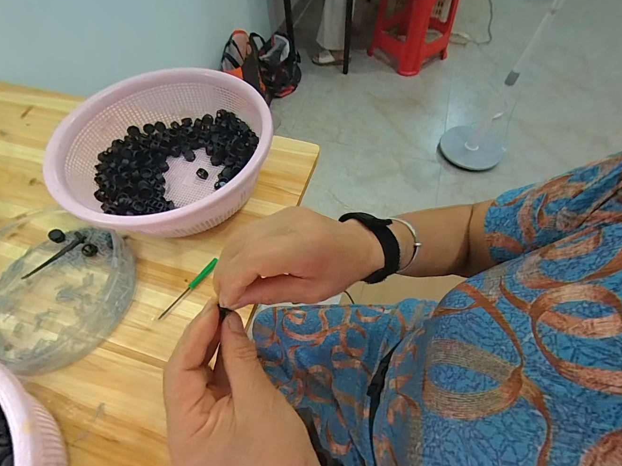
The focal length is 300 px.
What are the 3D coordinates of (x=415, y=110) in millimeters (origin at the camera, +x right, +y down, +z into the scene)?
(607, -711, 1741)

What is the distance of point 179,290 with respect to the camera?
39.1 centimetres

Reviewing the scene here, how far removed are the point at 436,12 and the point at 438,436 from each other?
2.659 meters

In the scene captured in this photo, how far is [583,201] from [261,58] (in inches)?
76.84

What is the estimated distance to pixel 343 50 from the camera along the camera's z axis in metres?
1.844

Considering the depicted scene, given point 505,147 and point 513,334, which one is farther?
point 505,147

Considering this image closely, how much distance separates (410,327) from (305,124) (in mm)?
1488

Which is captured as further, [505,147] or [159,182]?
[505,147]

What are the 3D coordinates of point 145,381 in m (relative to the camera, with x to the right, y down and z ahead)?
(-0.186, 0.167, 0.338)

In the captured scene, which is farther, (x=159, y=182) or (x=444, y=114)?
(x=444, y=114)

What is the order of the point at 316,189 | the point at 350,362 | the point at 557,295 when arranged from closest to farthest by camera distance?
the point at 557,295, the point at 350,362, the point at 316,189

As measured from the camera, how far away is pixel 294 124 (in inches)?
68.15

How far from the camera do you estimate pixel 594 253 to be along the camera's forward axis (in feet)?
0.619

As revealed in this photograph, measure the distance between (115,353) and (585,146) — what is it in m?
2.126

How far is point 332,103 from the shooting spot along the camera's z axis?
1764 millimetres

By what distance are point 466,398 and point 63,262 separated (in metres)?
0.492

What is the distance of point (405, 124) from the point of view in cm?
167.2

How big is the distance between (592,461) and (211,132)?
549mm

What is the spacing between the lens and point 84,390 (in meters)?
0.335

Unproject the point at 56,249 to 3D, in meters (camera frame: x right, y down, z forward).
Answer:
(-0.359, 0.023, 0.427)

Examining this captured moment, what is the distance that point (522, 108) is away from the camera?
158.6 cm

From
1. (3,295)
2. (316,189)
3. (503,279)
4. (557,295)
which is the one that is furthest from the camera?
(316,189)

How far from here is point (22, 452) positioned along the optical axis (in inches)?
8.86
